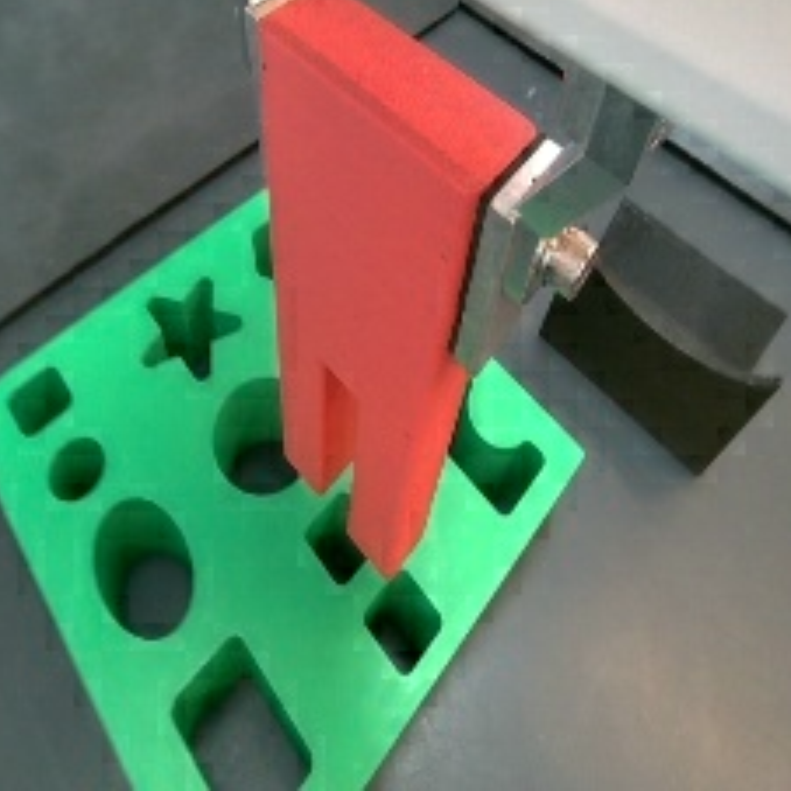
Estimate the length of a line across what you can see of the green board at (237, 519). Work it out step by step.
True span ≈ 24.1 cm
Edges: (22, 362), (443, 669)
Span in the image = sqrt((443 - 22)^2 + (669 - 362)^2) = 521 px
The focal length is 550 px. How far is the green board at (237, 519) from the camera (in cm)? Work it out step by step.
Distance from the camera = focal length * true span / span in the image = 550 * 24.1 / 521 = 25.4 cm
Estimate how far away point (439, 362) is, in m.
0.136
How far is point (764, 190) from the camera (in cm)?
45.9
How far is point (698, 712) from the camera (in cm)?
27.3
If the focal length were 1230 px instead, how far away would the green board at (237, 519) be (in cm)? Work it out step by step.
Distance from the camera = focal length * true span / span in the image = 1230 * 24.1 / 521 = 56.9 cm
